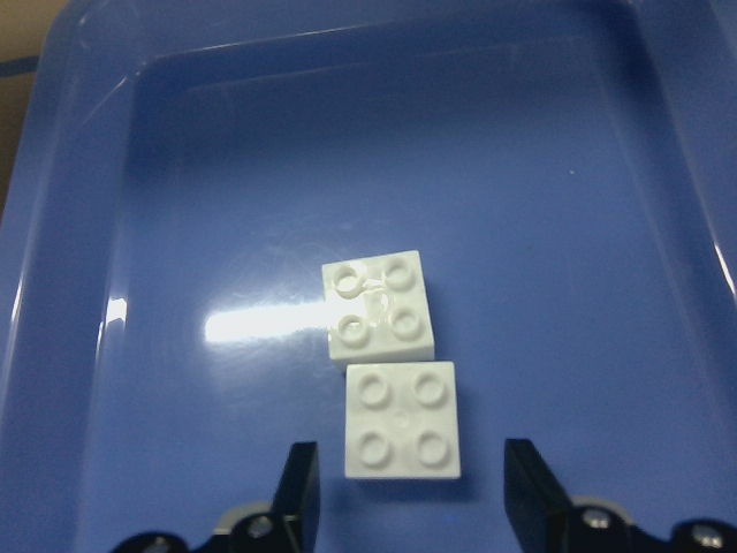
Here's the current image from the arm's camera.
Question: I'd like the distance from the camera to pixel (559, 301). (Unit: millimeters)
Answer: 180 millimeters

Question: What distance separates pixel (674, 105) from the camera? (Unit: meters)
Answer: 0.201 meters

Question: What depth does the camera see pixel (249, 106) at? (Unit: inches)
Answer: 8.9 inches

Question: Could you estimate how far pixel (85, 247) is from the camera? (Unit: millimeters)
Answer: 199 millimeters

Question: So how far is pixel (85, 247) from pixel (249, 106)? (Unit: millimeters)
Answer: 87 millimeters

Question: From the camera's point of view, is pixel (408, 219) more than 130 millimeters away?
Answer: yes

